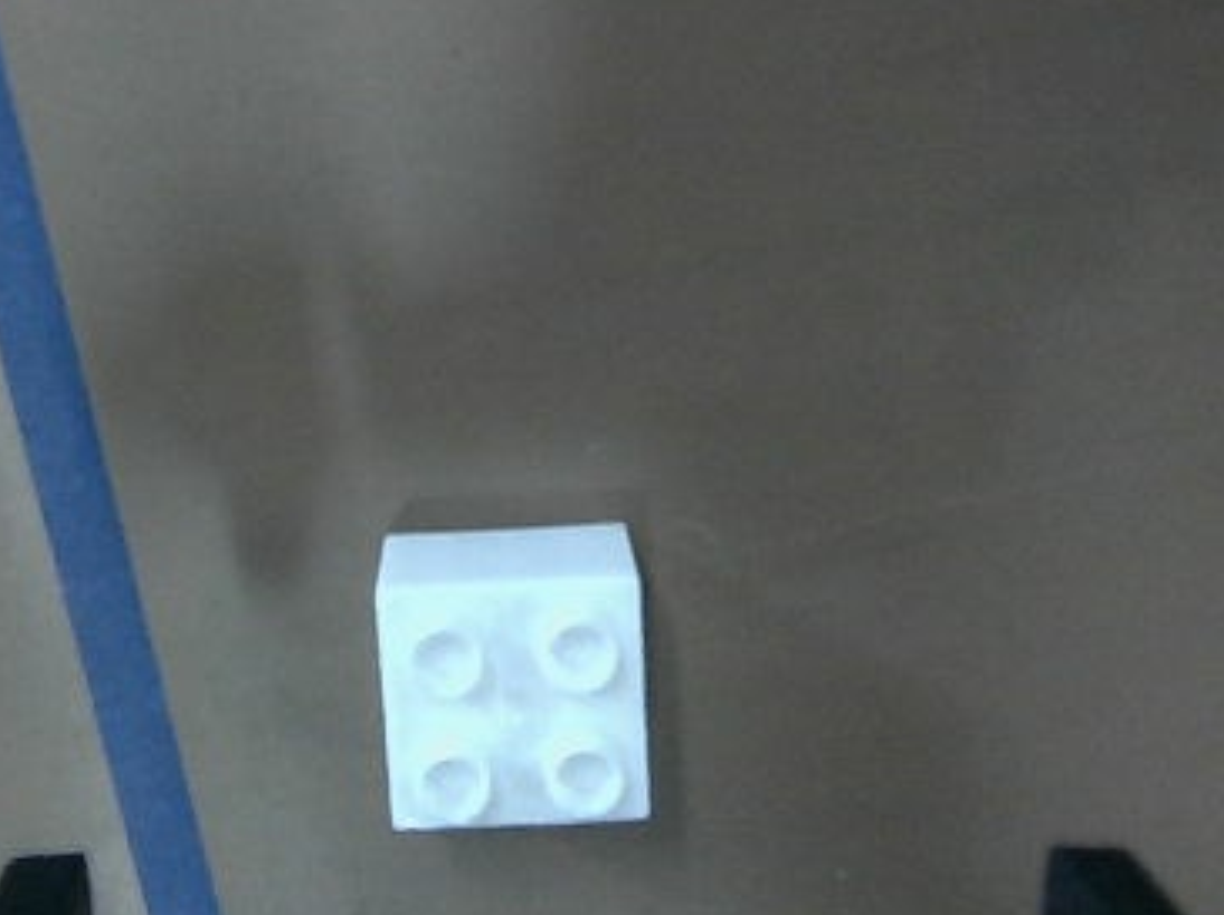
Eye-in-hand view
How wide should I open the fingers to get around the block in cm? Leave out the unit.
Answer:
3.2
